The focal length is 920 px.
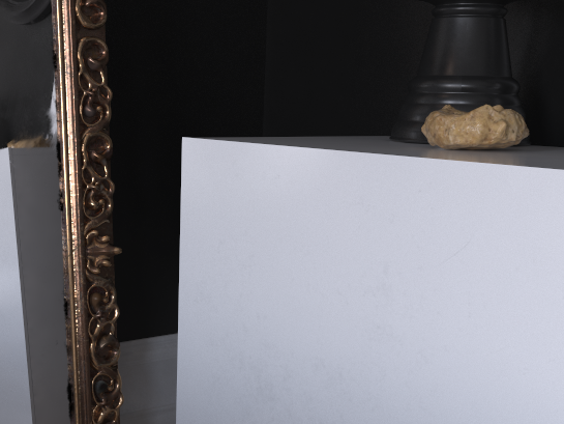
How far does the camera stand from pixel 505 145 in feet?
5.16

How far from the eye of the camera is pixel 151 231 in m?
2.38

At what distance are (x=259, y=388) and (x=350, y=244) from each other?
35 cm

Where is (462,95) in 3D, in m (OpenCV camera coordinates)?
(0.33, -0.21, 1.76)

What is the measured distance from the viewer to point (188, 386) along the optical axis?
1788mm

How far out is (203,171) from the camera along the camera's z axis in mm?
1716

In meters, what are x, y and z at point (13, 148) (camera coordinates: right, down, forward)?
(-0.58, -0.14, 1.95)

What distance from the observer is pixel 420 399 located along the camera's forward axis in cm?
135

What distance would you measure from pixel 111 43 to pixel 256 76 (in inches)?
18.4

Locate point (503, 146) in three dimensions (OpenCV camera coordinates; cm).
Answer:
(36, -11, 158)

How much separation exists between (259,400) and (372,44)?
101cm

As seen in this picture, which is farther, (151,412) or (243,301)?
(151,412)

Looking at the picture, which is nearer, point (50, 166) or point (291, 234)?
point (291, 234)

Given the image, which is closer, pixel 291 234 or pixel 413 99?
pixel 291 234

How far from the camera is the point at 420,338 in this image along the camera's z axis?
4.41 feet

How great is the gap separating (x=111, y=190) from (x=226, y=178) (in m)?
0.51

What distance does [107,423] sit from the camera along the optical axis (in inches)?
82.6

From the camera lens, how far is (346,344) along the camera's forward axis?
146 centimetres

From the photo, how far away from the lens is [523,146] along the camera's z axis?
1.79 meters

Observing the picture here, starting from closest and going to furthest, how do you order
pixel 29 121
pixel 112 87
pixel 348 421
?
pixel 348 421
pixel 29 121
pixel 112 87

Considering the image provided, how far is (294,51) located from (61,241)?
847mm

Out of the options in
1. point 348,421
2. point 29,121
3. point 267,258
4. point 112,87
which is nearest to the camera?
point 348,421

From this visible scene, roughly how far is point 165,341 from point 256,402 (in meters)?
0.85
